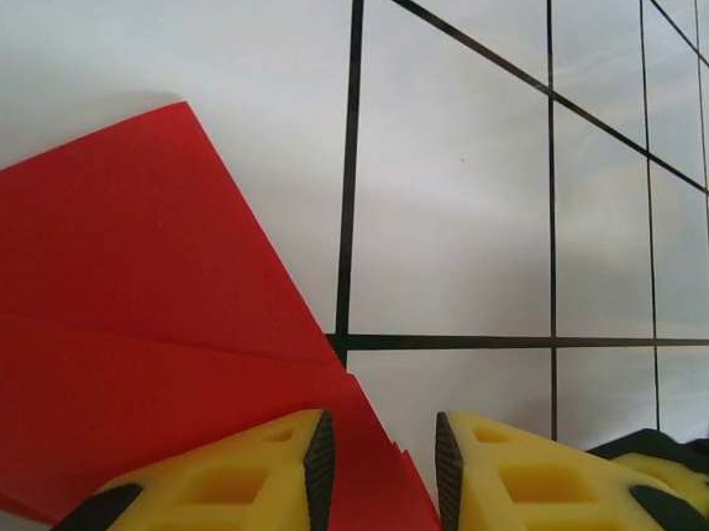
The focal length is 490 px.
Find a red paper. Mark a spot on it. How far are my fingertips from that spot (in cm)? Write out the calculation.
Where the fingertips would meet: at (385, 432), depth: about 9.4 cm
Red paper: at (124, 232), depth: about 8.6 cm
Forward = object depth - fingertip depth = 8.6 - 9.4 = -0.8 cm
Right of the fingertips: about -4.6 cm
Down from the fingertips: about -3.8 cm
Total distance = sqrt(forward^2 + right^2 + down^2) = sqrt((-0.8)^2 + (-4.6)^2 + (-3.8)^2) = 6.0 cm
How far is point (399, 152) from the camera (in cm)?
13.8
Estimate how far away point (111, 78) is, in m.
0.091
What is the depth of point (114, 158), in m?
0.086
